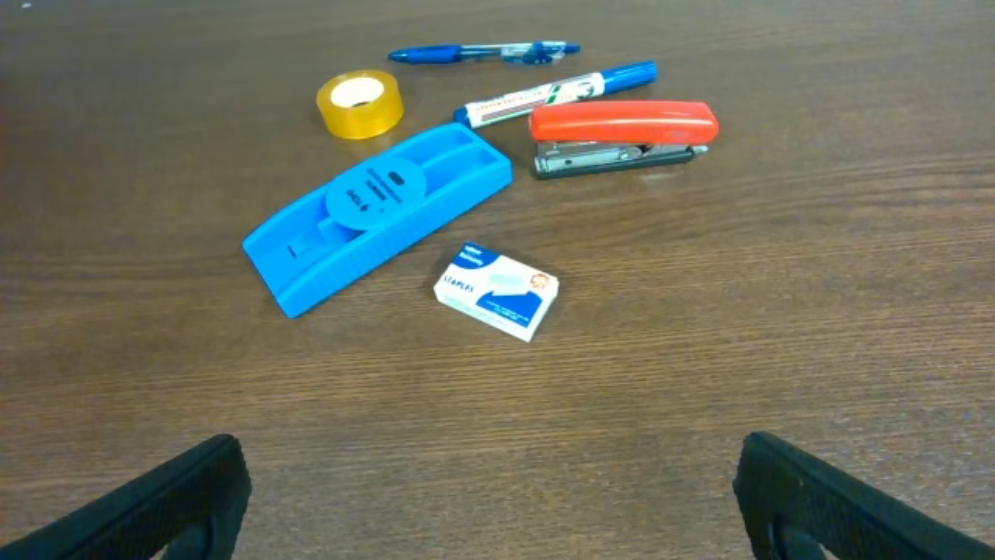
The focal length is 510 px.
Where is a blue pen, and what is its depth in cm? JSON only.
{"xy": [484, 52], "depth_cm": 37.4}
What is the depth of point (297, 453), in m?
0.212
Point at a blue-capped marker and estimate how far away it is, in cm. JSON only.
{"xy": [555, 91], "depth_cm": 32.5}
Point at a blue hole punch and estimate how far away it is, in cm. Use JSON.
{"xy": [377, 206], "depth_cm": 25.9}
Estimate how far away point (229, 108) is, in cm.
36.8
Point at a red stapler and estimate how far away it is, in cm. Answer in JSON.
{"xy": [622, 134], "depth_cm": 27.3}
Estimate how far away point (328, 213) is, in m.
0.271
